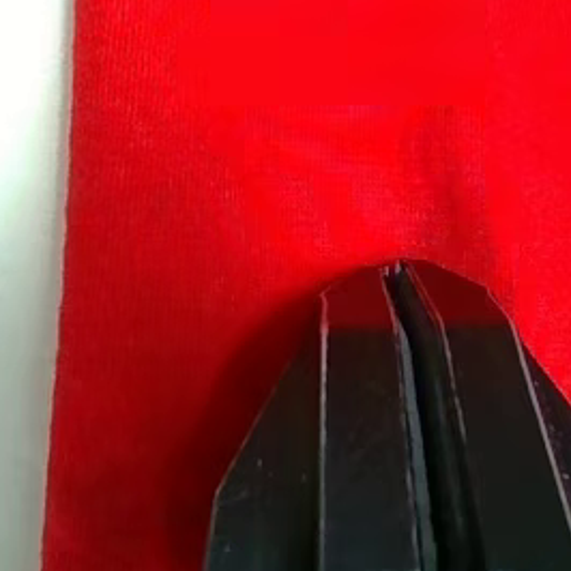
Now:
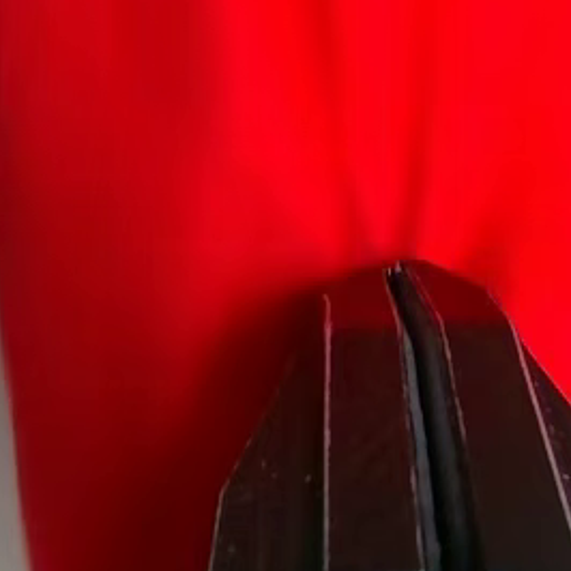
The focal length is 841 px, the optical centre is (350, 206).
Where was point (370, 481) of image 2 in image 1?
on the gripper
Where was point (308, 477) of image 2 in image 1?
on the gripper
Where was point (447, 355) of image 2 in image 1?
on the gripper
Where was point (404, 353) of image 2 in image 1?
on the gripper
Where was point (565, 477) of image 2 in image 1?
on the gripper
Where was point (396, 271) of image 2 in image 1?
on the gripper
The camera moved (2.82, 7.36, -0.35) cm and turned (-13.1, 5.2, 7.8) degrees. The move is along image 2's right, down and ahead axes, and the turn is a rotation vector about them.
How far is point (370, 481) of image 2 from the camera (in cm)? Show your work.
Match in image 1: it moves with the camera, so can't triangulate
Depth ≈ 6.0 cm
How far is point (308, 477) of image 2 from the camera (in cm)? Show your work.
Match in image 1: it moves with the camera, so can't triangulate
Depth ≈ 6.3 cm
